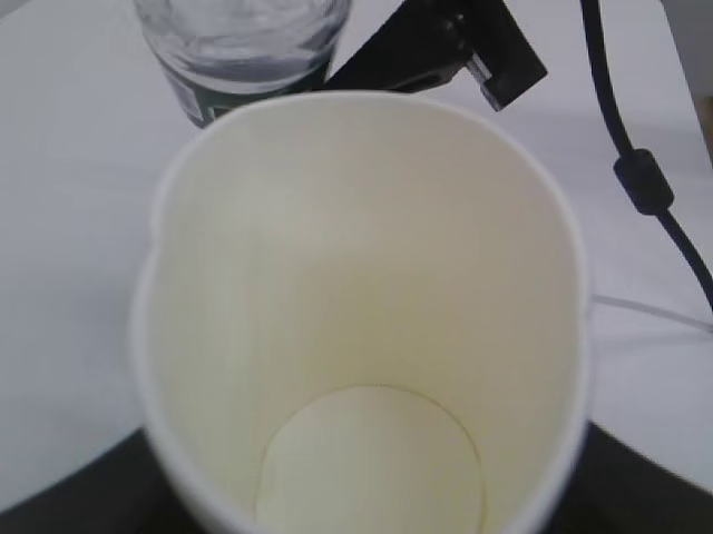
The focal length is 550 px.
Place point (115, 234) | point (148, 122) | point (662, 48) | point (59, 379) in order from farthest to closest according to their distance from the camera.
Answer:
point (662, 48), point (148, 122), point (115, 234), point (59, 379)

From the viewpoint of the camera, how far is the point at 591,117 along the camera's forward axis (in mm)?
372

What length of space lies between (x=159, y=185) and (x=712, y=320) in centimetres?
29.3

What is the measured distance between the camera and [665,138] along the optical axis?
358 mm

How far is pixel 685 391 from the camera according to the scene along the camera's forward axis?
230 millimetres

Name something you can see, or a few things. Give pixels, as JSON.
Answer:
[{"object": "paper cup", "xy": [368, 323]}, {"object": "Yibao mineral water", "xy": [240, 94]}]

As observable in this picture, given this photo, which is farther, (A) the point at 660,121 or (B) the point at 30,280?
(A) the point at 660,121

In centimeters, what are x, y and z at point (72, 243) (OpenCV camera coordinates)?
(-14.6, -0.3, 28.5)

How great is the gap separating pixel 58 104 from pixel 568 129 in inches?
13.48

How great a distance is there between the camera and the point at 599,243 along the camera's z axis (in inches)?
11.38

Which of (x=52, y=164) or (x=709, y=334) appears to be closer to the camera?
(x=709, y=334)

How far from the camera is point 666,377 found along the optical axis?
0.23 m

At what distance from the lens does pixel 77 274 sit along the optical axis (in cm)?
27.0

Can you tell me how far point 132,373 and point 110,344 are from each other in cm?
2.0

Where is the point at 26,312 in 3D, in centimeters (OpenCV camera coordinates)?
(-15.2, 2.9, 25.4)

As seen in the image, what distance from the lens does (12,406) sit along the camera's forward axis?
0.726 feet

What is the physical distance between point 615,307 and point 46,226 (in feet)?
0.95

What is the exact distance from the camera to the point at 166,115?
36.7 centimetres
